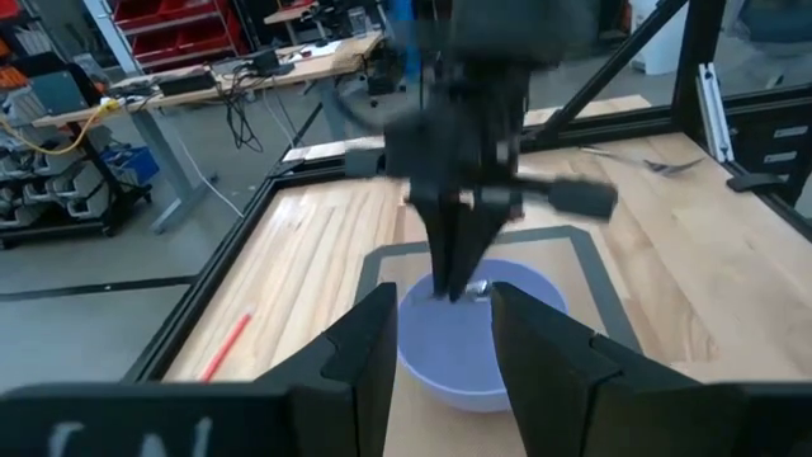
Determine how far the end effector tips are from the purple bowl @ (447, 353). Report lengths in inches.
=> 11.7 inches.
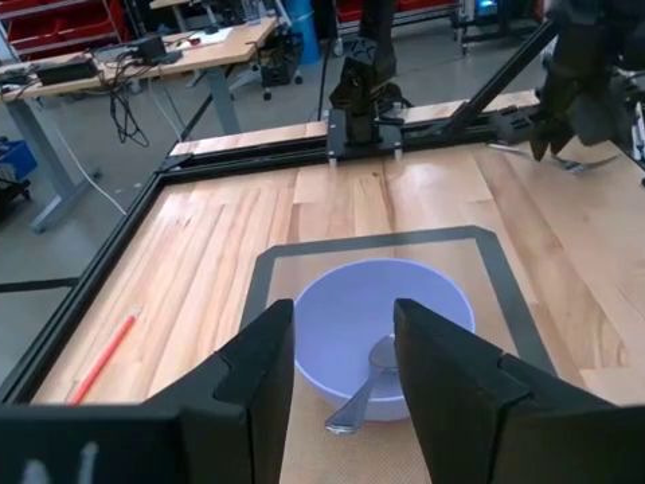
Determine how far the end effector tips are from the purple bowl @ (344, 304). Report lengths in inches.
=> 11.9 inches.
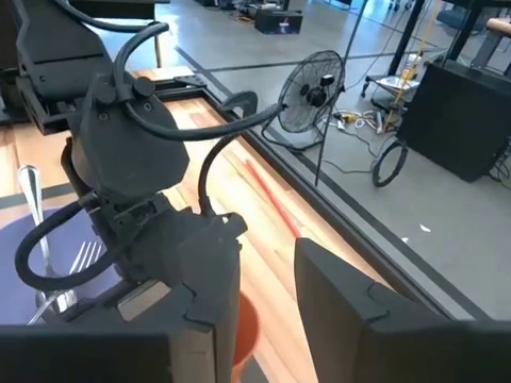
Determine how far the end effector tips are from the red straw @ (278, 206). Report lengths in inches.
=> 17.3 inches.
